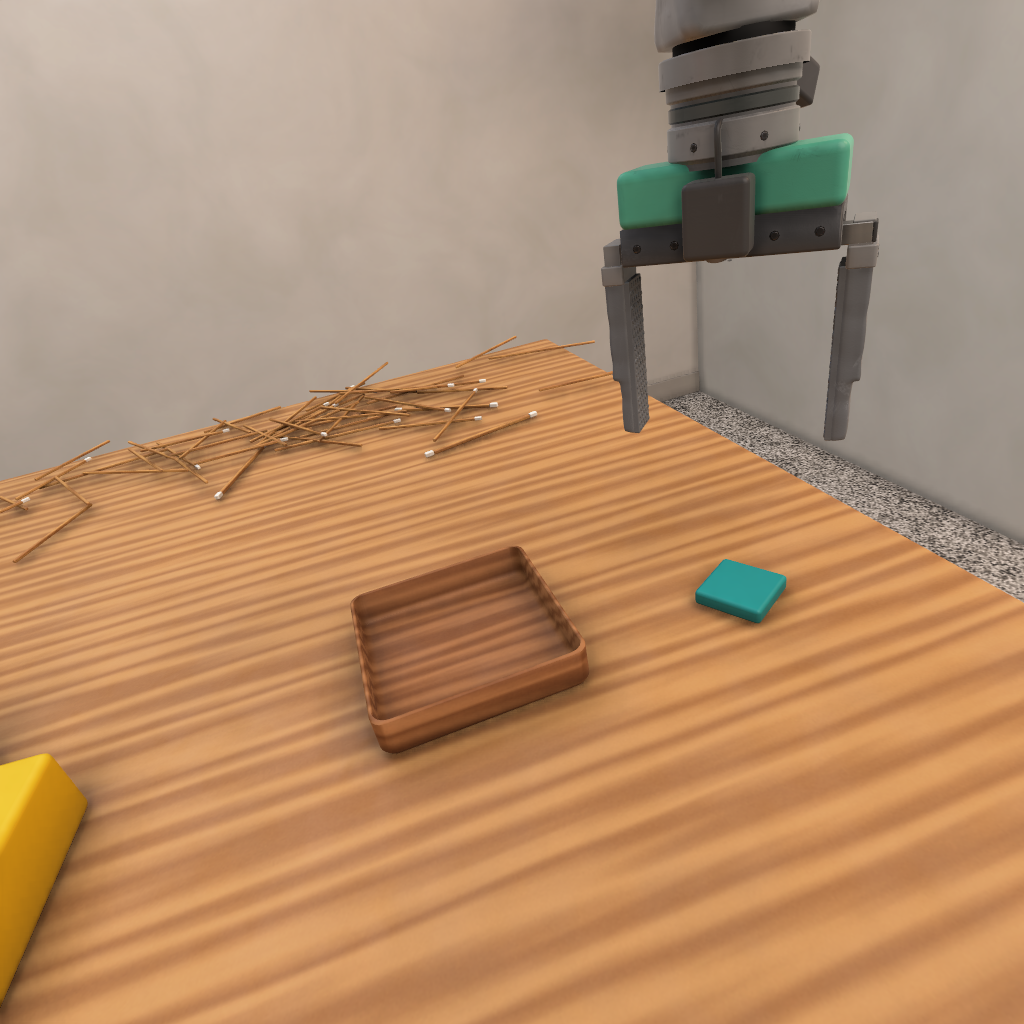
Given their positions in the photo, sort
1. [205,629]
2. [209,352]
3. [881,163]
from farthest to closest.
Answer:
[209,352] → [881,163] → [205,629]

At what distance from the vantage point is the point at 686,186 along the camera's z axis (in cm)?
30.5

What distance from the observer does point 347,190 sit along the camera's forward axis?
6.485ft

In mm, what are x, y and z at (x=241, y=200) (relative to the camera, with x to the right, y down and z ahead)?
(-818, -942, 1902)

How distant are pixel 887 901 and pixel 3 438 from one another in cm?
248.4

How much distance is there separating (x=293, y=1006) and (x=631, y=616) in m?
0.292

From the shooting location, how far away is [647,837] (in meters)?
0.313

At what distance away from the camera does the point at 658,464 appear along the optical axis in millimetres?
649

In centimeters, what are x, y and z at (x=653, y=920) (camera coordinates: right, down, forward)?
(6.3, 18.2, 28.0)

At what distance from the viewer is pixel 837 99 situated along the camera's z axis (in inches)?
64.56

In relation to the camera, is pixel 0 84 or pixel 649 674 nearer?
pixel 649 674

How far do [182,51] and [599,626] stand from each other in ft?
6.805

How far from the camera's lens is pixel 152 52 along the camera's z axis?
169.6cm

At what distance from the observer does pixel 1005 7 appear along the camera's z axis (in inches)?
48.28

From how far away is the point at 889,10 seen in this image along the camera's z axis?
1.442 meters

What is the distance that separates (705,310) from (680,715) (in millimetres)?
2394

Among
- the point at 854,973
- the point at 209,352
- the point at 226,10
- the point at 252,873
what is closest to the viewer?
the point at 854,973

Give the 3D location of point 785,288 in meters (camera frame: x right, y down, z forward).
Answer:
(0.881, -0.720, 2.026)

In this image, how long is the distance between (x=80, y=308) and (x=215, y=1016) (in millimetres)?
2162

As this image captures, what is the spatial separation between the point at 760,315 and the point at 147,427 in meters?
2.114

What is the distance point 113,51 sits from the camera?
5.482 feet

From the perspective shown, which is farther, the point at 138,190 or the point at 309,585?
the point at 138,190

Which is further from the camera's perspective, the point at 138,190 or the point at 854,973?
the point at 138,190
